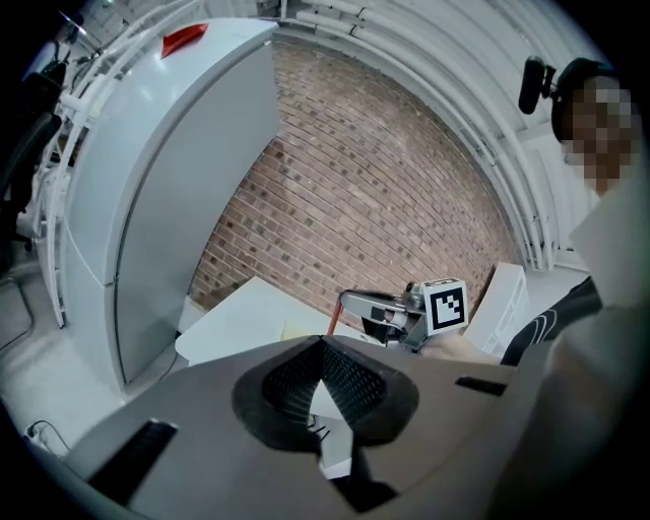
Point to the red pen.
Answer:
(332, 319)

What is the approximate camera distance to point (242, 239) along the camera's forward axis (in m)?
0.774

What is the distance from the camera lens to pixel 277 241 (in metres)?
0.801

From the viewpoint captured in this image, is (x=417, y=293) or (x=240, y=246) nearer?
(x=417, y=293)

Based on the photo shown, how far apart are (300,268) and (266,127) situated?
72.3 centimetres

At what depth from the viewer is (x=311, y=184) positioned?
30.81 inches

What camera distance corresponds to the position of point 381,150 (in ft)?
2.631

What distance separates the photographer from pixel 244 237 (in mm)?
775

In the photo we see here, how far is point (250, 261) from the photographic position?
79.5cm

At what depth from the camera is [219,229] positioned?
2.459 feet

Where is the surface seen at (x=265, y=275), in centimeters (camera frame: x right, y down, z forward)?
(-31.9, 9.5, 81.6)

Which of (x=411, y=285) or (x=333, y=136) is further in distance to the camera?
(x=333, y=136)

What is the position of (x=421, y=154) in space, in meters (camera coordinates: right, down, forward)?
(0.687, -0.724, 0.838)

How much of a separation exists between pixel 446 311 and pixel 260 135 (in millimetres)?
856

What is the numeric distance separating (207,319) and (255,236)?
0.534m

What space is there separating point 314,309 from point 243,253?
51.2 cm

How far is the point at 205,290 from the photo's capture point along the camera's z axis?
78.0cm

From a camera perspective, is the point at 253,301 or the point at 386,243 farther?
the point at 386,243
